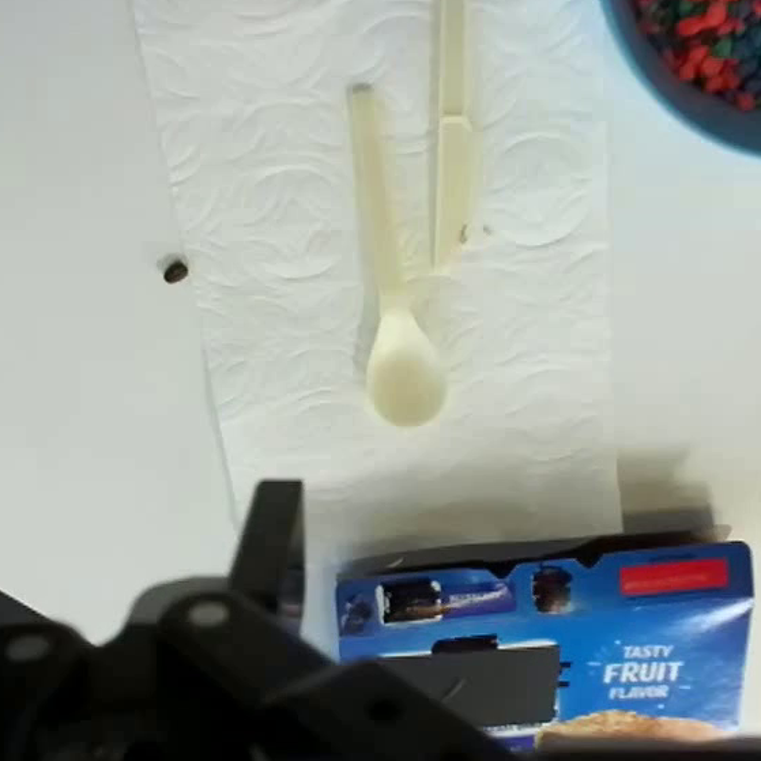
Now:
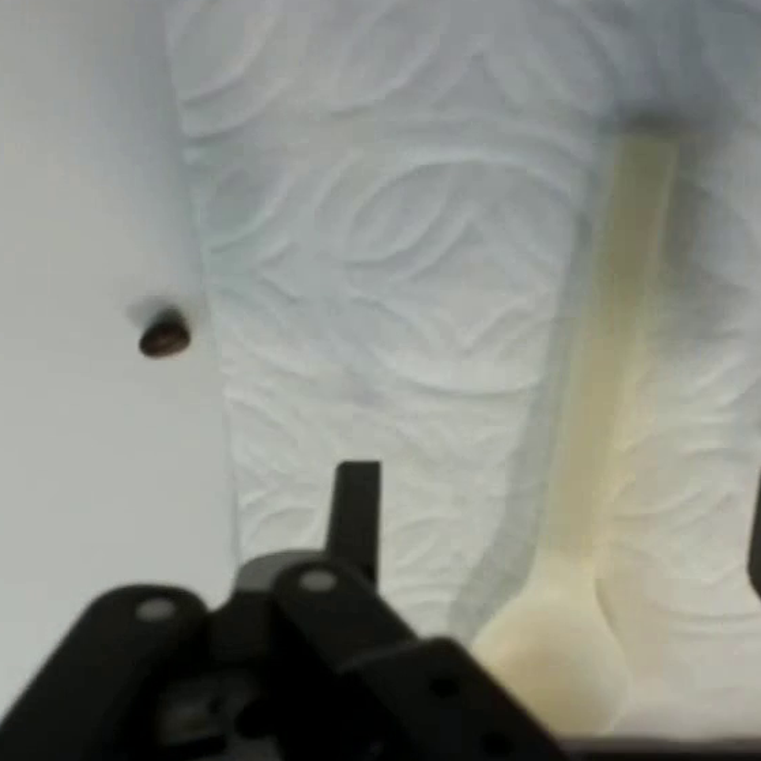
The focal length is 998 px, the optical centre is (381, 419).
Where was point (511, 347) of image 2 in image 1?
[319, 249]
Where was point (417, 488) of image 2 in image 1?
[291, 335]
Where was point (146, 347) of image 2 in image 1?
[167, 278]
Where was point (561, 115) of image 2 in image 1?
[317, 143]
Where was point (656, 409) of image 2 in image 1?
[385, 264]
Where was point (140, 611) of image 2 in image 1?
on the gripper
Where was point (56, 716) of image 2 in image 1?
on the gripper
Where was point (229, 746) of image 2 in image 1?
on the gripper
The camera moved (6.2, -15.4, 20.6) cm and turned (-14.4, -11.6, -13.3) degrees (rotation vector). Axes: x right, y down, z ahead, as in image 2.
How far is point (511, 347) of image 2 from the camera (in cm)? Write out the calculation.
Same point in image 1: (319, 249)
Lens distortion: small
Corrected for the turn = (319, 249) rotated by (14.4, 11.6, 13.3) degrees = (601, -15)
Shift in y = -15 − 347 = -362 px
Pixels from centre = -15 − 419 = -434 px
Depth = (focal length × move down − pixels from centre × move ahead) ÷ shift = (998 × (-15.4) − (-434) × 20.6) ÷ (-362) = (-15369.2 − (-8940.4)) ÷ (-362) = -6428.8 ÷ (-362) = 17.8 cm
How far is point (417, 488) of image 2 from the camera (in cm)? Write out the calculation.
Same point in image 1: (291, 335)
Lens distortion: small
Corrected for the turn = (291, 335) rotated by (14.4, 11.6, 13.3) degrees = (547, 76)
Shift in y = 76 − 488 = -412 px
Pixels from centre = 76 − 419 = -343 px
Depth = (focal length × move down − pixels from centre × move ahead) ÷ shift = (998 × (-15.4) − (-343) × 20.6) ÷ (-412) = (-15369.2 − (-7065.8)) ÷ (-412) = -8303.4 ÷ (-412) = 20.2 cm
